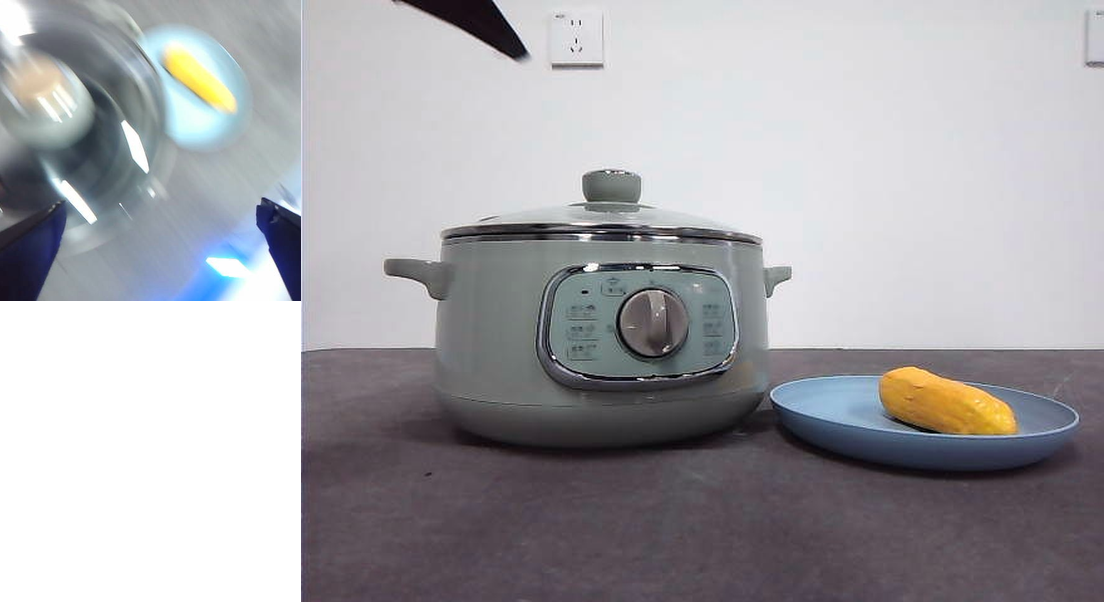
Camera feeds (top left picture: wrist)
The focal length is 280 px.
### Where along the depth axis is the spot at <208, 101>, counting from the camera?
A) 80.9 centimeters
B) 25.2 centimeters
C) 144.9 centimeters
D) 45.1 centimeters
D)

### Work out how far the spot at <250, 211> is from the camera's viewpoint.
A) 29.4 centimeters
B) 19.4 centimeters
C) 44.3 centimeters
C)

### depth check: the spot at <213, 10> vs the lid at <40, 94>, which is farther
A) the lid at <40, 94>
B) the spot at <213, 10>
B)

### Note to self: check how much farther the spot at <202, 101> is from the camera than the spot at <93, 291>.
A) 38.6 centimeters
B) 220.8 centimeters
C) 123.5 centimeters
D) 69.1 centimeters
A)

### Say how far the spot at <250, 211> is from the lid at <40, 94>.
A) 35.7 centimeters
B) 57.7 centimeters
A)

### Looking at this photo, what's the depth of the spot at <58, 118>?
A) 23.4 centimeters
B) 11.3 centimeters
A)

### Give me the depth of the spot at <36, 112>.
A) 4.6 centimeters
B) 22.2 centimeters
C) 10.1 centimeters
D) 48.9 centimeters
B)

